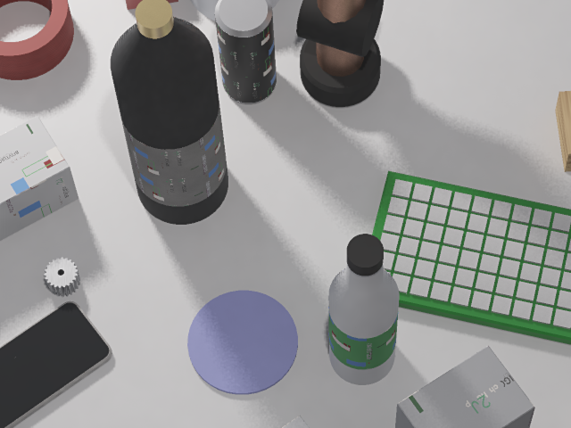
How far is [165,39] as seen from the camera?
153.9 cm

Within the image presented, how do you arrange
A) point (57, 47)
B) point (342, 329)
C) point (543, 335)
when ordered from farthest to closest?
point (57, 47) → point (543, 335) → point (342, 329)

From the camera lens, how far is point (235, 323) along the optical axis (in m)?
1.739

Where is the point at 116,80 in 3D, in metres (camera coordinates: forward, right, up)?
(1.587, -0.142, 0.112)

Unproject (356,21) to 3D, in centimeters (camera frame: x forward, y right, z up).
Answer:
(172.3, 6.5, 17.5)

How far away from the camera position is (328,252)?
69.76 inches

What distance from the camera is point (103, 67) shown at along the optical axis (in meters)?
1.864

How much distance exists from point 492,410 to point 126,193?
0.455m

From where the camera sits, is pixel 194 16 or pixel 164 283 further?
pixel 194 16

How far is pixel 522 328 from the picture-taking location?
5.644 feet

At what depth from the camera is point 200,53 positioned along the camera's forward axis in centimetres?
157.8

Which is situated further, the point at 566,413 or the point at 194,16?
the point at 194,16

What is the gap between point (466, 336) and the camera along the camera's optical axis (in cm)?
173.2

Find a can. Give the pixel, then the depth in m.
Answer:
(246,48), 1.743 m

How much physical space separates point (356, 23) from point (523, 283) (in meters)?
0.283

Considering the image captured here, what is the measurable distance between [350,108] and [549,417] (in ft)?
1.190

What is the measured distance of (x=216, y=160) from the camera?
1716 millimetres

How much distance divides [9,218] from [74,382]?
16.8cm
